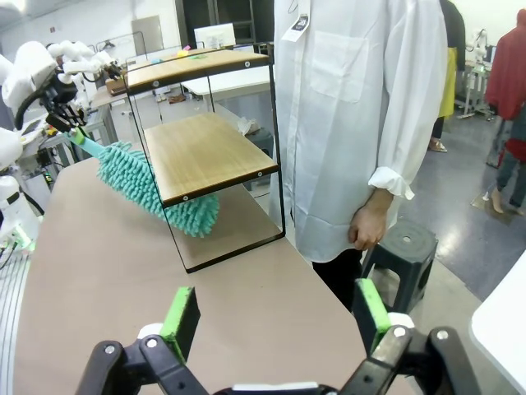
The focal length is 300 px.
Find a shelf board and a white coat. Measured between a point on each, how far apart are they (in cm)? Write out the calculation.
Shelf board: pixel (201, 156), depth ≈ 55.1 cm
White coat: pixel (360, 80), depth ≈ 51.5 cm
Gap across the image ≈ 33.8 cm
Depth gap = 55.1 - 51.5 = 3.6 cm
Distance = √(gap across the image² + depth gap²) = √(33.8² + 3.6²) = 34.0 cm
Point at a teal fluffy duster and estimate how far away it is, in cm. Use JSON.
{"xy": [125, 169], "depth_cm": 56.2}
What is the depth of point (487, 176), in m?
2.101
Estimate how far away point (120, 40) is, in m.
4.922
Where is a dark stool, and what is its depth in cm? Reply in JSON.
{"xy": [406, 251], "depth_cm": 109.7}
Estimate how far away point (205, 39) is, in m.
4.869
